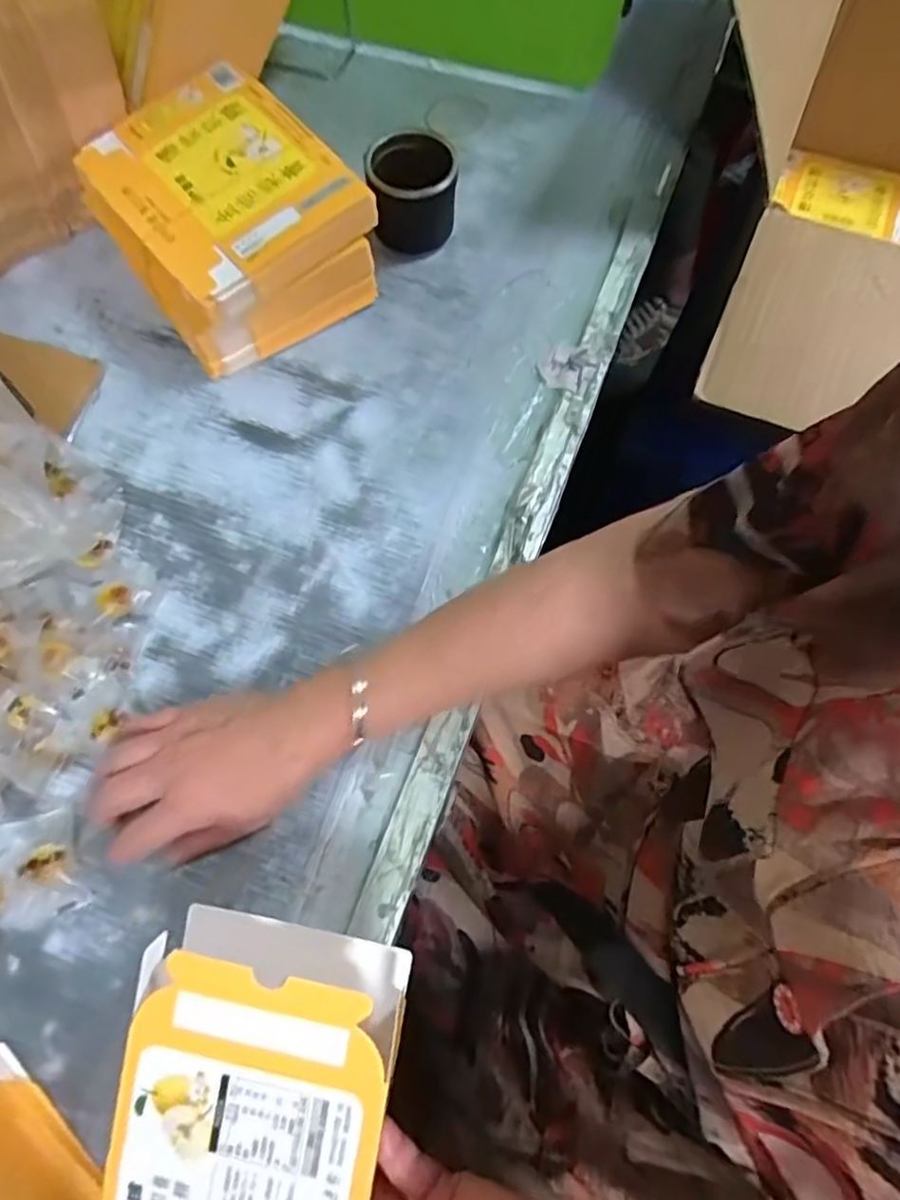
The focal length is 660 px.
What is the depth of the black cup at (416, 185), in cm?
49.2
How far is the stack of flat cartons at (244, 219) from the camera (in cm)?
47.1
